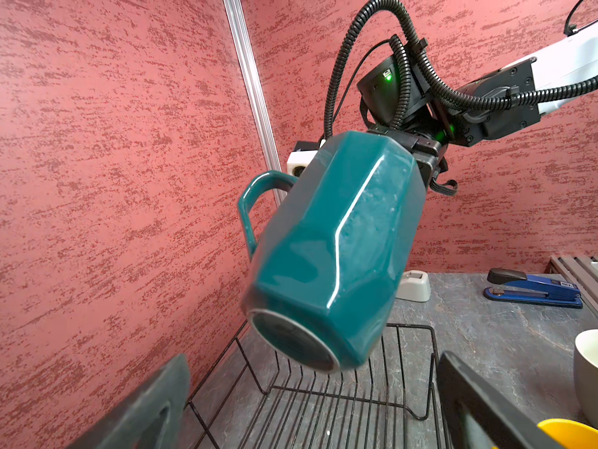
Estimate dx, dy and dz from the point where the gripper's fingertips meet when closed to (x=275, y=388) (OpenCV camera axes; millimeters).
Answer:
(-49, 242, 389)

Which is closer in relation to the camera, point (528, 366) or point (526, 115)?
point (526, 115)

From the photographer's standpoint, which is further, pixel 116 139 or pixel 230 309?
pixel 230 309

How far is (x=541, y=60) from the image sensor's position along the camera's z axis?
22.5 centimetres

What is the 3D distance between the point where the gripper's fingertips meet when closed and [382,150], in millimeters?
106

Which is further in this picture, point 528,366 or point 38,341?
point 528,366

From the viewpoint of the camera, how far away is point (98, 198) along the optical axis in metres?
0.410

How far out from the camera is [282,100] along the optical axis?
76.9 centimetres

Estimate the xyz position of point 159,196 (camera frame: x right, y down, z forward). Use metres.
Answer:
(-0.266, -0.050, 0.500)

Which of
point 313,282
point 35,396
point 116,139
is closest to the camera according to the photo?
point 313,282

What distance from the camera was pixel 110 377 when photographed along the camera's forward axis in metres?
0.413

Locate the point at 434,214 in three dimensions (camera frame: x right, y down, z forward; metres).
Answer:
(0.384, -0.027, 0.693)

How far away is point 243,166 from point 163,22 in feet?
1.090

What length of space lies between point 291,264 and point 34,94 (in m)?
0.463

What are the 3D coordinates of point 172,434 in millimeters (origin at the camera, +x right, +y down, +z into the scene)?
(-42, 66, 87)

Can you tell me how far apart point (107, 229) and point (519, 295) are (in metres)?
0.790

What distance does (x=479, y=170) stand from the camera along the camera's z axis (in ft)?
2.002

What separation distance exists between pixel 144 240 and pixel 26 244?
0.148 metres

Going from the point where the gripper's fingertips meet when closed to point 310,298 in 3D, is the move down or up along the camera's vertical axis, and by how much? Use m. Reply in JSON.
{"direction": "up", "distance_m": 0.024}

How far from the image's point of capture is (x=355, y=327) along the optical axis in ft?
0.321

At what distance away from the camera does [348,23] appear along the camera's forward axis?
62.4 cm

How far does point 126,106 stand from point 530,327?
32.60 inches

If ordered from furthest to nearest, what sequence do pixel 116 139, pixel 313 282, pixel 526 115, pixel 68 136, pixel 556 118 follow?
pixel 556 118 > pixel 116 139 > pixel 68 136 > pixel 526 115 > pixel 313 282

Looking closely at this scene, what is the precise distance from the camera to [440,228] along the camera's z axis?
0.699 metres

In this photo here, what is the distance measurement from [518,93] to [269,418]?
0.535 m

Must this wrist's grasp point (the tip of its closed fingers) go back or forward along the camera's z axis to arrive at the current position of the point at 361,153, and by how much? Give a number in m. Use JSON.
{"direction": "forward", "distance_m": 0.042}

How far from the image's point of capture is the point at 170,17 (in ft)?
1.785
